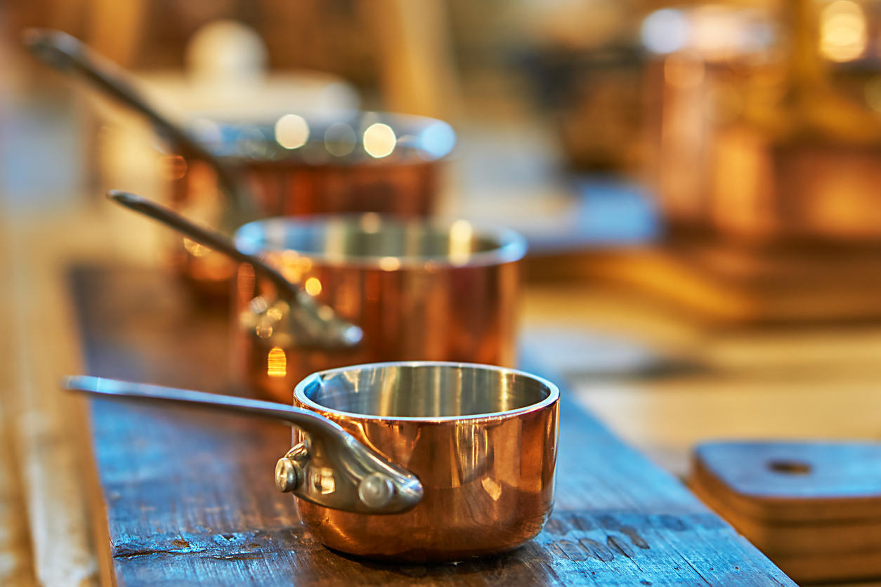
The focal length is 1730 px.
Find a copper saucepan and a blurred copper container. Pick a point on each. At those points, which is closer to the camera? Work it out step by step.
Copper saucepan: pixel (408, 457), depth ≈ 54.2 cm
Blurred copper container: pixel (378, 292), depth ≈ 70.9 cm
Comparison: 54.2 < 70.9
Answer: copper saucepan
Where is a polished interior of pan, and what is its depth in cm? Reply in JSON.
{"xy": [379, 239], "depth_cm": 80.4}
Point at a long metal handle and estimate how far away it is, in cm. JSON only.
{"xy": [305, 463], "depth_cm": 55.0}
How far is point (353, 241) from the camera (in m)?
0.803
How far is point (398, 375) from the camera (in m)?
0.591
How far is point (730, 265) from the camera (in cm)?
106.0
